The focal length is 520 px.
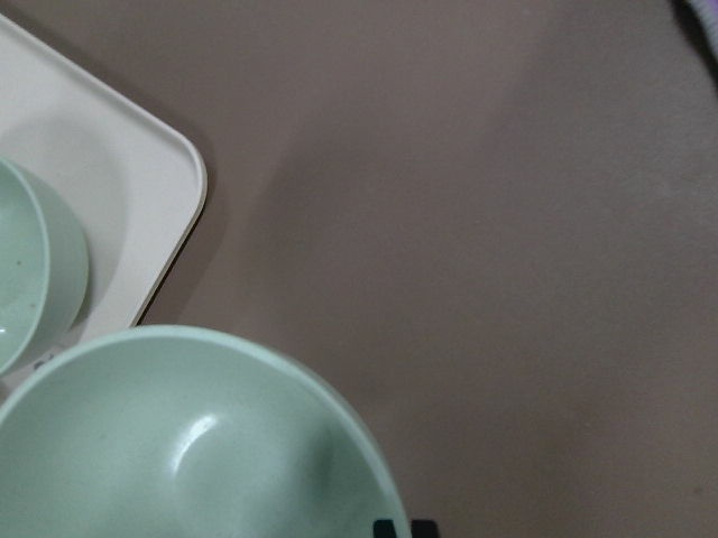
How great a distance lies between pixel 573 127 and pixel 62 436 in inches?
10.22

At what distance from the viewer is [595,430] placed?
0.246 meters

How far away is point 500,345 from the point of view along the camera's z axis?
0.853 ft

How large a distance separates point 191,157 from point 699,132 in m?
0.268

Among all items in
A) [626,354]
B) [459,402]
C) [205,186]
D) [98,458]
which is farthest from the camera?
[205,186]

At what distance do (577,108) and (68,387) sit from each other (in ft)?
0.831

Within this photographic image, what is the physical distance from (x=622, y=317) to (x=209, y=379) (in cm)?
18.9

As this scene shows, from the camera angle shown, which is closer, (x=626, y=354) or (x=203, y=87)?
(x=626, y=354)

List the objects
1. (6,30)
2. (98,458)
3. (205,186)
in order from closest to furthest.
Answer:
(98,458) < (205,186) < (6,30)

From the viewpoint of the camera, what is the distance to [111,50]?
33.4cm

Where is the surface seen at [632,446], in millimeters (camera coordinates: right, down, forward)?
(127, 84, 242)

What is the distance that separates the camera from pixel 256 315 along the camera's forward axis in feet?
0.979

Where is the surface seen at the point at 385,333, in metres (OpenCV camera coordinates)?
(0.013, 0.035, 0.277)

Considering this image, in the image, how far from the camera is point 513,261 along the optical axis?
0.852ft

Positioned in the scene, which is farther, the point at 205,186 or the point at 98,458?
the point at 205,186

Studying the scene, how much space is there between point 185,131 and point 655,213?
0.262m

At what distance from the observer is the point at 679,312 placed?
238mm

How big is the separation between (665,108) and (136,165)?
0.295 metres

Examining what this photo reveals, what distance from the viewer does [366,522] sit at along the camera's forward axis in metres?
0.182

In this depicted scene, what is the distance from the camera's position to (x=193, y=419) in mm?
208

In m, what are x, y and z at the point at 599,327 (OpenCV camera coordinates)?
(0.114, 0.029, 0.248)

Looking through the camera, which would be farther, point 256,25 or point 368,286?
point 256,25

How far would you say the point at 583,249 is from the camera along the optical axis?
251mm
